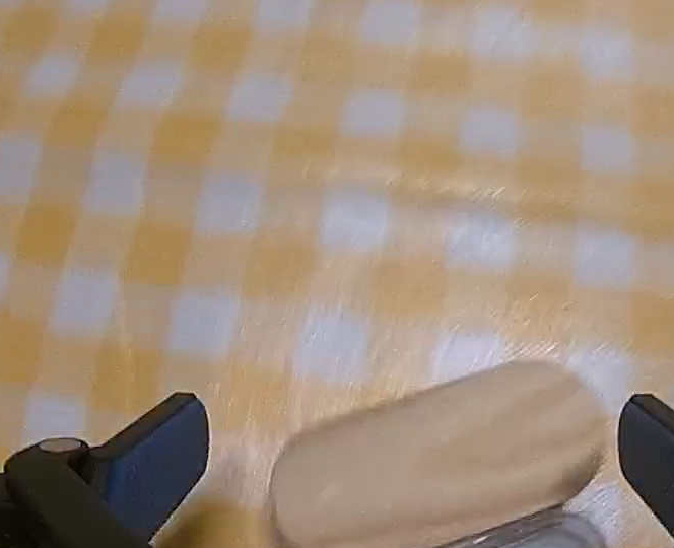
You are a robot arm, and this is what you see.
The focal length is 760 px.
The oblong pale wooden lid seen at <437, 479> lies at a distance from pixel <528, 220> of about nine centimetres.
The camera sees the oblong pale wooden lid seen at <437, 479> at a depth of eighteen centimetres.
Comparing pixel <615, 339> and pixel <124, 85>, the more distant object is pixel <124, 85>.
Relative to the camera, pixel <87, 437> sits at a depth of twenty-two centimetres.
The camera's distance to pixel <623, 301> comes out to twenty-two centimetres.
